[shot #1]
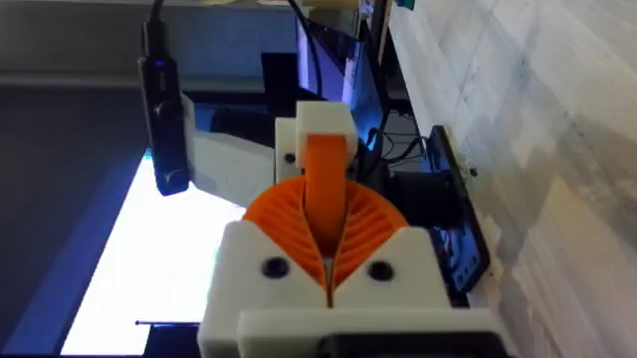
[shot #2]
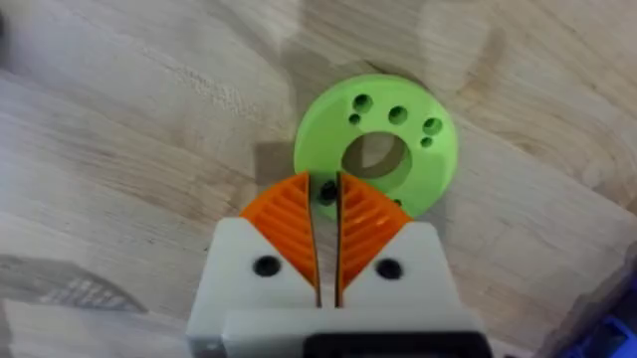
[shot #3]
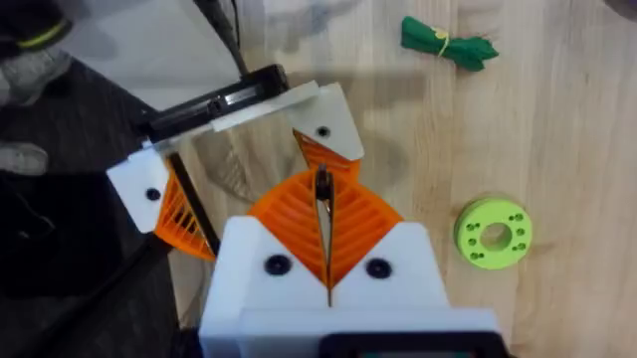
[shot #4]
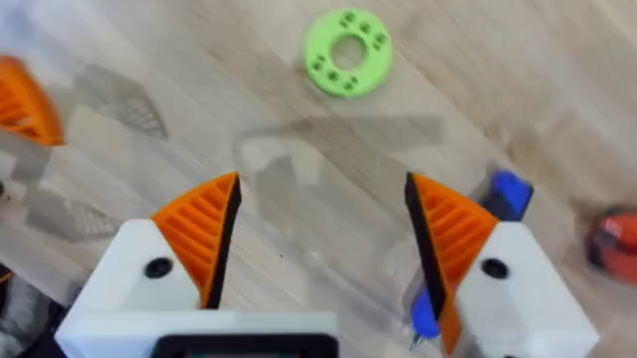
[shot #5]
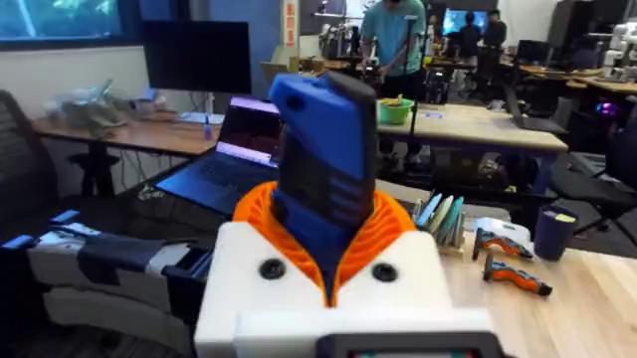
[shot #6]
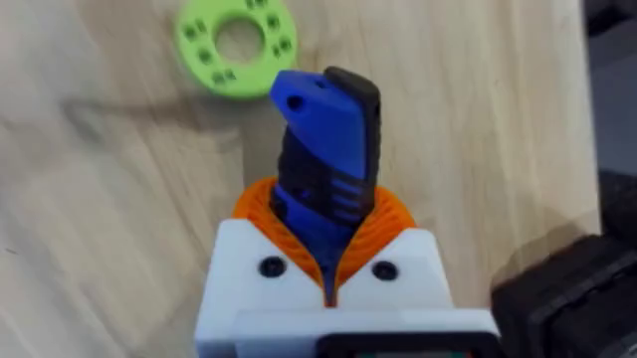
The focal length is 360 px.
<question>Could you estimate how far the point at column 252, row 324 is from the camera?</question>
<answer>0.12 m.</answer>
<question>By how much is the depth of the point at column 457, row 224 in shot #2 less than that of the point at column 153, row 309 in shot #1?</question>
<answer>2.18 m.</answer>
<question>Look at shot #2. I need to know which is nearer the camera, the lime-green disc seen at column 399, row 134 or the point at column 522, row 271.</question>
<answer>The lime-green disc seen at column 399, row 134.</answer>
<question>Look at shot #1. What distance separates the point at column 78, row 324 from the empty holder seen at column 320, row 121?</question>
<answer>2.76 m.</answer>
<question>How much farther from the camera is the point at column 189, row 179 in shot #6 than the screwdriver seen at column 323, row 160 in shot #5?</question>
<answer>0.13 m.</answer>
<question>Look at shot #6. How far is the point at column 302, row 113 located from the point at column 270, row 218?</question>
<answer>0.05 m.</answer>
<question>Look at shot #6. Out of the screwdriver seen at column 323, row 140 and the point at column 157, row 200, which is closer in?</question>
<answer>The screwdriver seen at column 323, row 140.</answer>
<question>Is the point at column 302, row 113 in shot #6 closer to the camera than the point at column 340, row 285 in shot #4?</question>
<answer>Yes.</answer>
